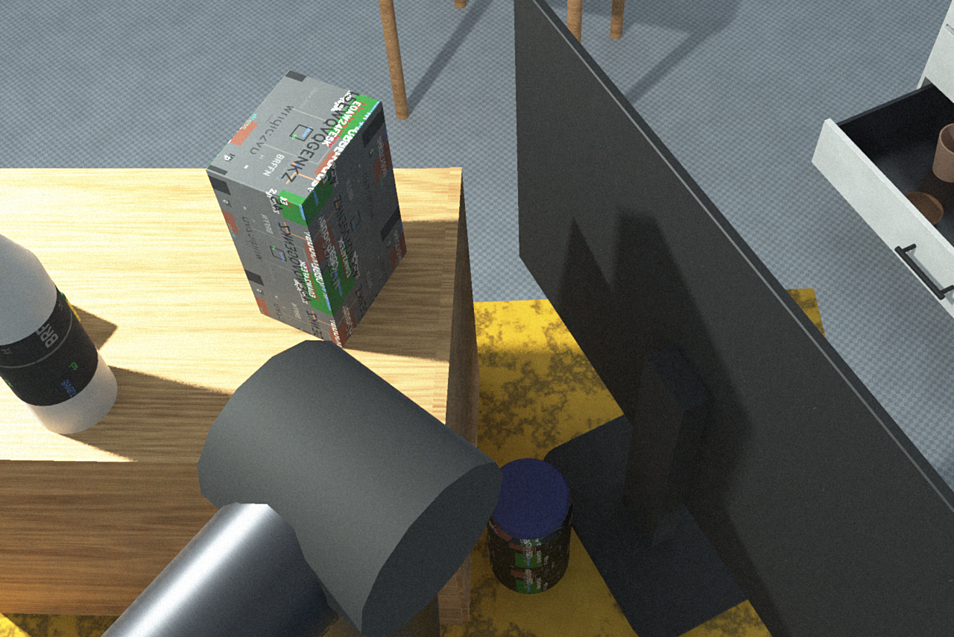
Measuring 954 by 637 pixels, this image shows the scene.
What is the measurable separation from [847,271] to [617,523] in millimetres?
1193

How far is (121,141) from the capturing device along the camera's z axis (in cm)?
231.0

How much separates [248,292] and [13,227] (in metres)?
0.211

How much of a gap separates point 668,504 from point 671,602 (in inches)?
4.26

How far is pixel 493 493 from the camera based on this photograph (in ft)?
1.647

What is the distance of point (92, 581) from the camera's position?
927 millimetres

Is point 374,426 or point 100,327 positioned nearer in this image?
point 374,426

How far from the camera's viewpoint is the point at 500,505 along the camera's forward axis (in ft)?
2.940

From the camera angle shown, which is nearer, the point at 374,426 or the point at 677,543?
the point at 374,426

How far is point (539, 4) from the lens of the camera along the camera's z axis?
0.798m

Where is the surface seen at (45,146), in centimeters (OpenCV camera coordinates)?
(-94.6, -37.7, 231.2)

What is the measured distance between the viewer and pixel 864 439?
2.015 feet

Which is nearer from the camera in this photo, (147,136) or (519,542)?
(519,542)

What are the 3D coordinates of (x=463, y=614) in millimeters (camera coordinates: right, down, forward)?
(-13, 273, 972)

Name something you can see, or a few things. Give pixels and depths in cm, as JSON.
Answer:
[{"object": "monitor", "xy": [709, 391], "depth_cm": 79.5}]

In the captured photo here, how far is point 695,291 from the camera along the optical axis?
746mm

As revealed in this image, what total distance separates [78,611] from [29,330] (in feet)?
1.515

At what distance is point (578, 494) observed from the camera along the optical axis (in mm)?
1044
